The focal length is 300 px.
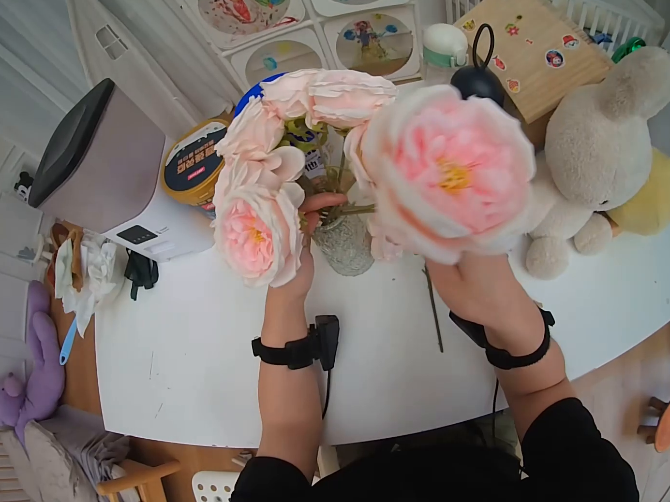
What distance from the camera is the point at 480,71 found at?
0.28 meters

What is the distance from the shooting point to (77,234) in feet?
1.45

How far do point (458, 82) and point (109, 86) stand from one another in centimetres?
46.1

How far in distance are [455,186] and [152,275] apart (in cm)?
58.3

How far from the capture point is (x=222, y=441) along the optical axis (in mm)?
410

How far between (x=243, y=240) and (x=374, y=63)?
153.7 cm

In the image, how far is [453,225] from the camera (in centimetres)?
10.3

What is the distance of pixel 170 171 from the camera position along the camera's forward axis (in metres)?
0.36

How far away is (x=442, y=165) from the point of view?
12.4 centimetres

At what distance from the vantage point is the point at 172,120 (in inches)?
50.53

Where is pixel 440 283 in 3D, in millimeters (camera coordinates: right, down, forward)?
(71, 21, 192)

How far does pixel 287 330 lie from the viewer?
0.32 metres

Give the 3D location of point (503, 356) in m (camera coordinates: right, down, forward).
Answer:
(0.159, 0.096, 0.233)

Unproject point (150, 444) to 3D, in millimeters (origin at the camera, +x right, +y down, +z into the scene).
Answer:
(-903, 953, 1017)

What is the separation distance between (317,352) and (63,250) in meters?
0.57

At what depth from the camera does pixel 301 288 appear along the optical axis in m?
0.32

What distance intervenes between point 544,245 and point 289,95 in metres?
0.35
